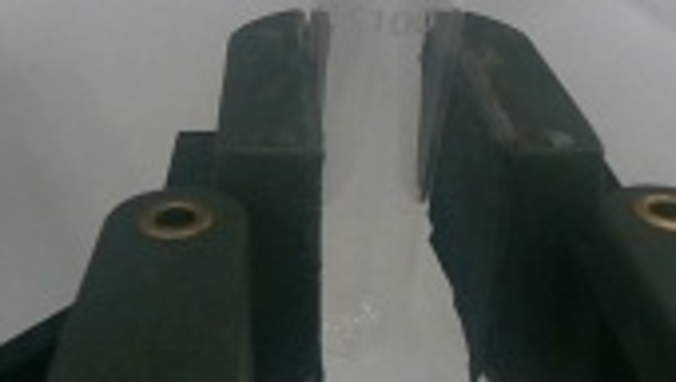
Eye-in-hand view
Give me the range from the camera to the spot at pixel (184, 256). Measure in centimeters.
6.9 centimeters.
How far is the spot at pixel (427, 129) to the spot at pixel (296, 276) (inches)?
0.8 inches.
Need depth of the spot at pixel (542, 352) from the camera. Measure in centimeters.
8.5 centimeters.
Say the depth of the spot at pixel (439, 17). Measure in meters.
0.076 meters.
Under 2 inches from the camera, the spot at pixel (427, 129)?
No.
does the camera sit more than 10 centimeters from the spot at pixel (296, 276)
No.
